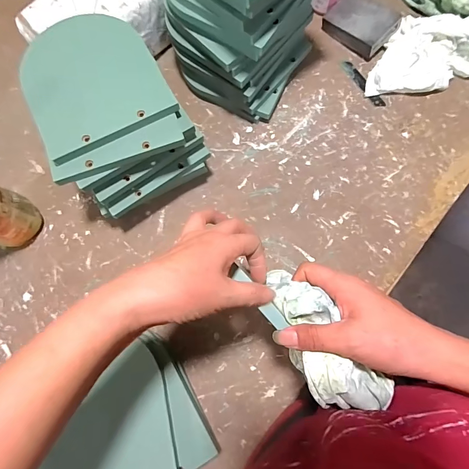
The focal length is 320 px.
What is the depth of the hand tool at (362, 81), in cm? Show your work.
Opposite edges: (344, 61), (381, 106)
Physical size across the view ≈ 9.3 cm
Size in the image = √((381 − 344)² + (106 − 61)²) = 58 px
Distance = focal length × physical size / size in the image = 320 × 9.3 / 58 = 51.3 cm
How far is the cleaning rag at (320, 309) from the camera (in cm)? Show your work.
Opposite edges: (271, 270), (377, 410)
Physical size across the view ≈ 14.9 cm
Size in the image = √((377 − 271)² + (410 − 270)²) = 176 px
Distance = focal length × physical size / size in the image = 320 × 14.9 / 176 = 27.1 cm
